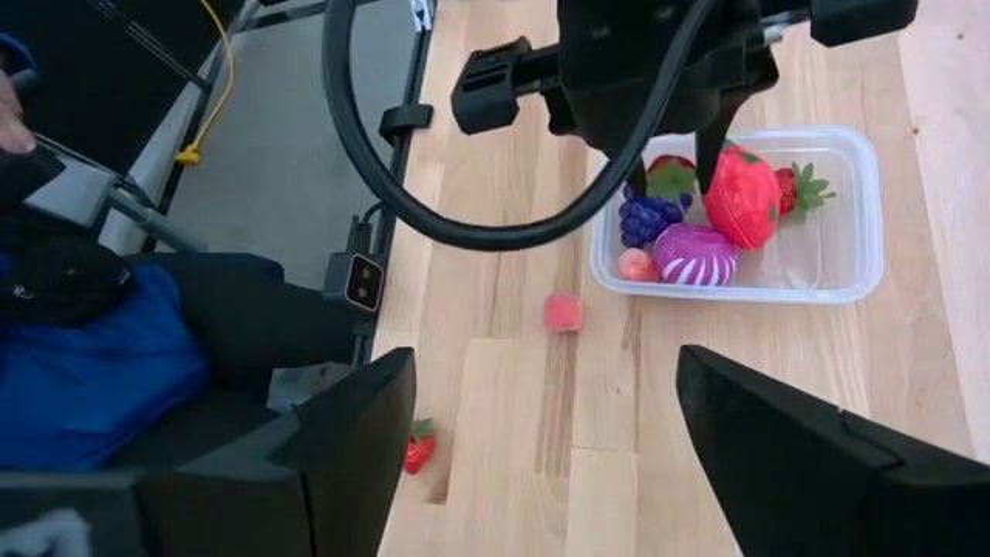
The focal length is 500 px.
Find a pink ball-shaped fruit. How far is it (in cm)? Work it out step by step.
Location: (696, 260)
Endpoints: (653, 251), (736, 259)
Span in pixels = sqrt((736 - 653)**2 + (259 - 251)**2) = 83 px
True span ~ 5.5 cm
Depth = focal length * true span / span in pixels = 500 * 5.5 / 83 = 33.1 cm
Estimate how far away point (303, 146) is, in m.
1.800
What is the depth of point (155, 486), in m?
0.038
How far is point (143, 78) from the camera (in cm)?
203.0
